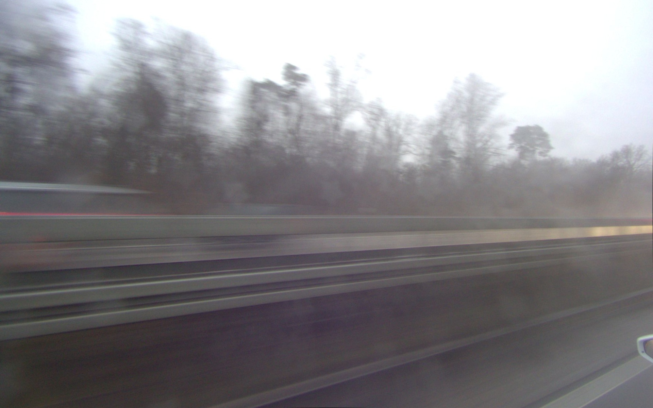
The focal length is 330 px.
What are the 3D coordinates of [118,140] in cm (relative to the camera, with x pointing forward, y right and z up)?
(2627, -1655, 500)

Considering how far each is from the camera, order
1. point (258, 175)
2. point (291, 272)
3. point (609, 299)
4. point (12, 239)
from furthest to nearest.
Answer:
1. point (258, 175)
2. point (609, 299)
3. point (291, 272)
4. point (12, 239)

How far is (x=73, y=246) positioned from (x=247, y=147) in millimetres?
36749

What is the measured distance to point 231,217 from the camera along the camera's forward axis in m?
3.43

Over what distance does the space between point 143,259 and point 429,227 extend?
3518mm

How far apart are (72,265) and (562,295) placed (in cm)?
623

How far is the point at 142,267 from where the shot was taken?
3.43m

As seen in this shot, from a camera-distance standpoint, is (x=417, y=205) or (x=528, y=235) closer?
(x=528, y=235)

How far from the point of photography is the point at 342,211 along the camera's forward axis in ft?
13.5

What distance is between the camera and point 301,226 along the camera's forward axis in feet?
11.9

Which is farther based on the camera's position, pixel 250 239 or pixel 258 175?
pixel 258 175

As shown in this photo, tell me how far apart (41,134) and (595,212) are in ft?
99.8

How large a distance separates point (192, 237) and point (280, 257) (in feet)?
4.34

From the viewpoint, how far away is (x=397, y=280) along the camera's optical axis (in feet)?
13.5

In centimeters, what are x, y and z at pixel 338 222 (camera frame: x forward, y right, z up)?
(394, 11, -18)

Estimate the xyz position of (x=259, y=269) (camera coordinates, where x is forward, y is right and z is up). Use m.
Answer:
(3.70, -0.77, -0.67)

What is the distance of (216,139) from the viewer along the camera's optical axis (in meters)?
27.6

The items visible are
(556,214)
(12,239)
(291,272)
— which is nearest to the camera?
(12,239)

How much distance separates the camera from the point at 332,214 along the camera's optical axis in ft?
13.3

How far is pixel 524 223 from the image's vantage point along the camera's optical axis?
19.5 feet

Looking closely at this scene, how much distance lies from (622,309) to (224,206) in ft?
19.7

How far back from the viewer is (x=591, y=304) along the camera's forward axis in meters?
5.13

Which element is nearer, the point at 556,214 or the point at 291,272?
the point at 291,272
